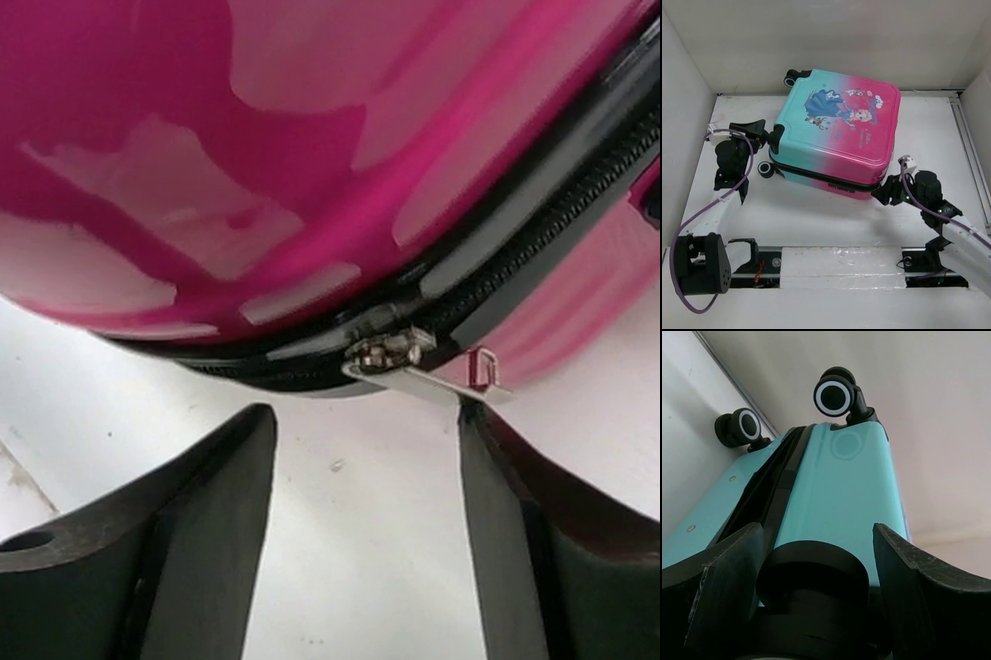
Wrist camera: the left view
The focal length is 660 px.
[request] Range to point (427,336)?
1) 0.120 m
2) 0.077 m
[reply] 1
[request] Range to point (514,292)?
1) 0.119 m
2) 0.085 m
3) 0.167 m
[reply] 1
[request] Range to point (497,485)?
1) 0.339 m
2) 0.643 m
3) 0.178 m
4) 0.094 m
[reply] 4
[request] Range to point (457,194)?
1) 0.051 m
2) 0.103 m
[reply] 2
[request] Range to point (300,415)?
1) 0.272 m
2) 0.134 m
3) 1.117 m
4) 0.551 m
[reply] 1
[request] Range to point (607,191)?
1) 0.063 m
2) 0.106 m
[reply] 2
